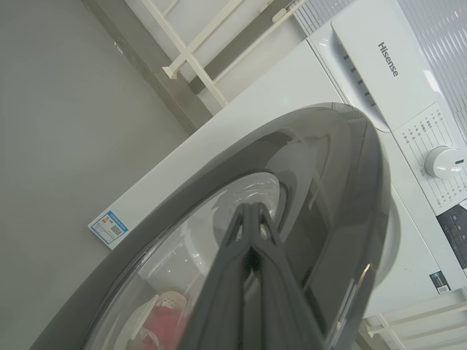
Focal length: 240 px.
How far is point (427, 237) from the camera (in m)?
0.457
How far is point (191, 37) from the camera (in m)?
1.070
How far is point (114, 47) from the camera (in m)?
0.984
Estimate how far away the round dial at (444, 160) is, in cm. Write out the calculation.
True size ≈ 5.0 cm
Opposite edges: (439, 178), (448, 147)
Size in pixels = √((448 - 439)² + (178 - 147)²) = 32 px
Distance from the camera = focal length × true size / size in pixels = 240 × 5.0 / 32 = 37.5 cm
